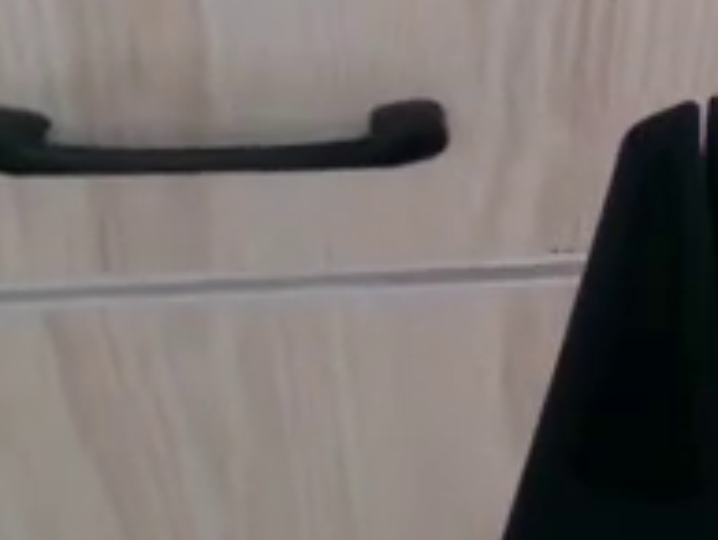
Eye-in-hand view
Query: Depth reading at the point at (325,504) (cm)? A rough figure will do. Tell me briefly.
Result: Maybe 45 centimetres.
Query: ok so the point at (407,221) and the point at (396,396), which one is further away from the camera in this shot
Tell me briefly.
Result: Probably the point at (396,396).
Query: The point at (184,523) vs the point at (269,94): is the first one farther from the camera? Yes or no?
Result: yes
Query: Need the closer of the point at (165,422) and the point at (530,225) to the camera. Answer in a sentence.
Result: The point at (530,225) is the nearer one.
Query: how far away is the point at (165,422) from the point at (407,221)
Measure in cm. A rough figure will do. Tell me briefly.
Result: ~12 centimetres
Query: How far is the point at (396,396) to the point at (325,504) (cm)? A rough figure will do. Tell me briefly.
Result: Straight line: 7 centimetres.
